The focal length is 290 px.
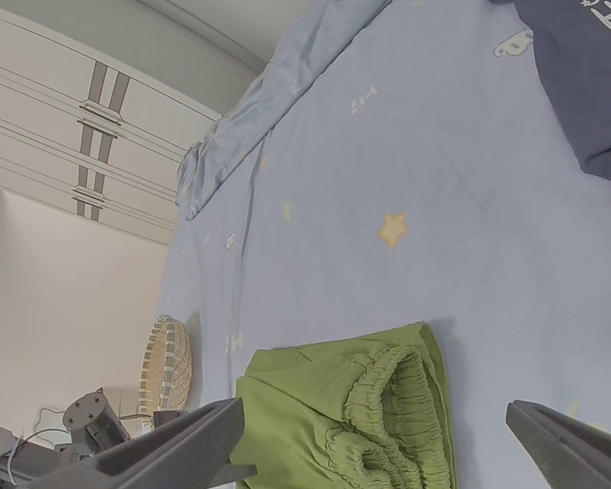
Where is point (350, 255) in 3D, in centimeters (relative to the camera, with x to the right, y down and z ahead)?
(4.7, 1.1, 30.6)

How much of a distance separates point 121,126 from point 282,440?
5.506ft

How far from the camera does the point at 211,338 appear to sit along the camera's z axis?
563mm

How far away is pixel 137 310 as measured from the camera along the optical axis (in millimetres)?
2730

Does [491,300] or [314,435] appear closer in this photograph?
[491,300]

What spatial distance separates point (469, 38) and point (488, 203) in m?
0.23

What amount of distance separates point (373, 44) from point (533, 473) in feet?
1.98

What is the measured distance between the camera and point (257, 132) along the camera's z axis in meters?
0.75

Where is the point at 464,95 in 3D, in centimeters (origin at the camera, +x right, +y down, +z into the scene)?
(15.4, -15.6, 24.9)

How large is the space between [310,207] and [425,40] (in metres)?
0.29

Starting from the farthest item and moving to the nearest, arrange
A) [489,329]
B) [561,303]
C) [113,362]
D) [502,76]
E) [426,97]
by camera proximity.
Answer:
[113,362], [426,97], [502,76], [489,329], [561,303]

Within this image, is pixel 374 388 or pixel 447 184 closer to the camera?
pixel 374 388

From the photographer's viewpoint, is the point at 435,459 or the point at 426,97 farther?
the point at 426,97

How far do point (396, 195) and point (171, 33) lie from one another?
5.440 feet

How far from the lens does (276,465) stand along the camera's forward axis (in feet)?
0.72

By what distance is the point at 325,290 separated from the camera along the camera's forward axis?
32.1 centimetres

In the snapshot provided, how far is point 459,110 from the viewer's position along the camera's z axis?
24.8cm

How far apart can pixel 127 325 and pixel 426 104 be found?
128.41 inches

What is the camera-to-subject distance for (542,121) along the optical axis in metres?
0.17

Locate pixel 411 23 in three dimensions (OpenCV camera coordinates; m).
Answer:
(0.151, -0.360, 0.381)

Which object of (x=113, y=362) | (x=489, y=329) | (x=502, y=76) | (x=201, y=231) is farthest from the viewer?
(x=113, y=362)

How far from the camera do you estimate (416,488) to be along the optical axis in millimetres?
136

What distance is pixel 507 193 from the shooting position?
183 mm
